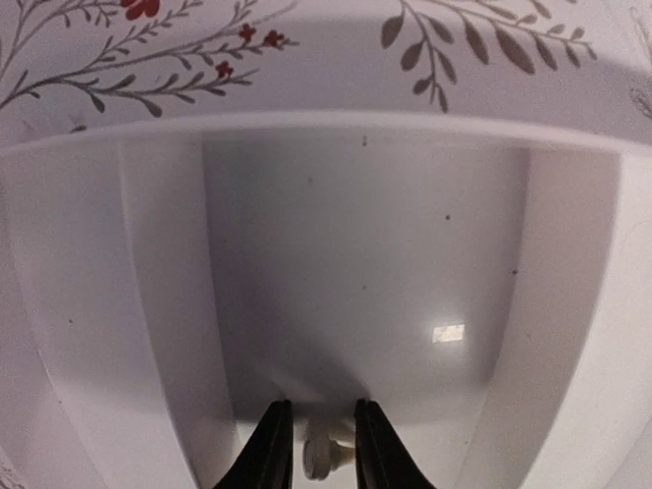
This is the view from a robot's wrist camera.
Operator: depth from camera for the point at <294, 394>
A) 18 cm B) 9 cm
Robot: B
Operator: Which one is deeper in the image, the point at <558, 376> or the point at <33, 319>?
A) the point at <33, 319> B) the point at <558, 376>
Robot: A
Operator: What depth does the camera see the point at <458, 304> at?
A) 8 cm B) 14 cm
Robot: A
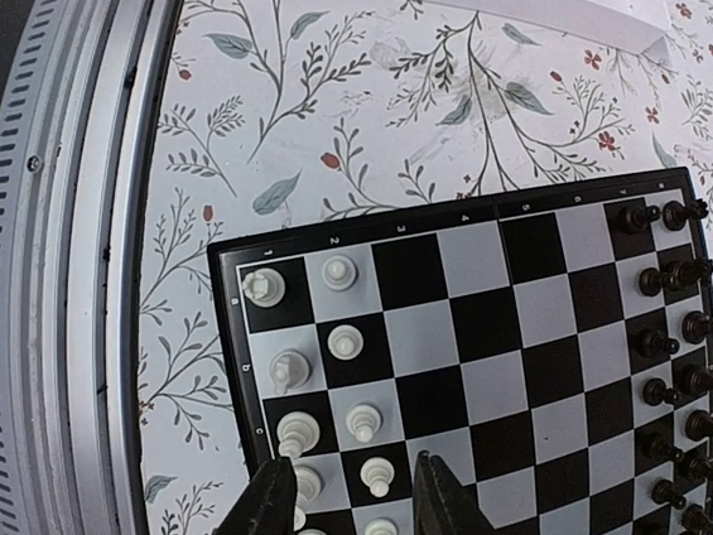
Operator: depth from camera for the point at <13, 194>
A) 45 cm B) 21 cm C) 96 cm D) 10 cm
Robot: B
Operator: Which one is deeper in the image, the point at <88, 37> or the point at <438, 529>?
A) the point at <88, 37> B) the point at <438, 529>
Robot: A
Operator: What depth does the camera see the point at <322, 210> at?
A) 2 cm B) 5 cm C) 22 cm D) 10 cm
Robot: C
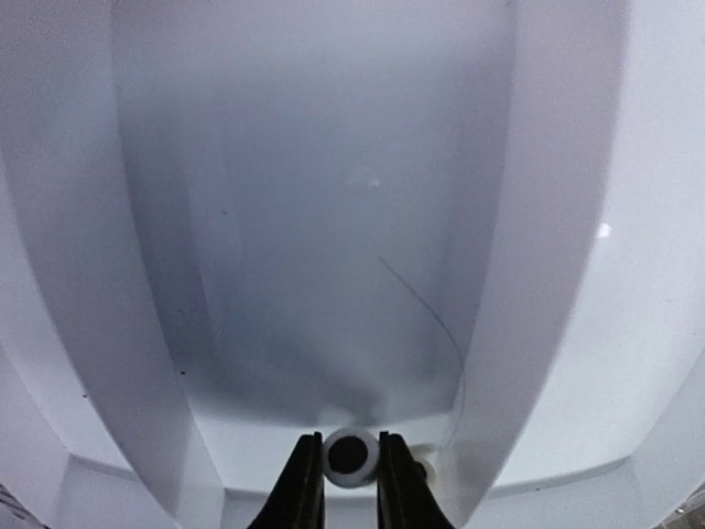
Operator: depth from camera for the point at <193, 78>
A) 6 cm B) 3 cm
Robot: A
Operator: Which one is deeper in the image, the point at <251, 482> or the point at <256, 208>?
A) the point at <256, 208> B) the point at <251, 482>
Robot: B
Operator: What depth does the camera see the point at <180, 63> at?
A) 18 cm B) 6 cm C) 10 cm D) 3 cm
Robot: B
